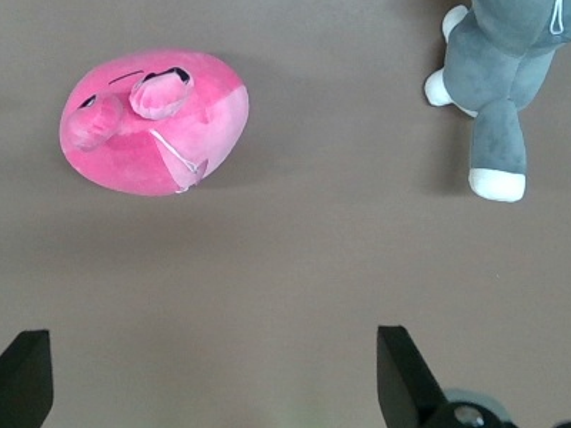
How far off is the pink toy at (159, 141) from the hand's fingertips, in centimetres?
From the fingertips, the distance to the pink toy at (159, 141) comes to 34.1 cm.
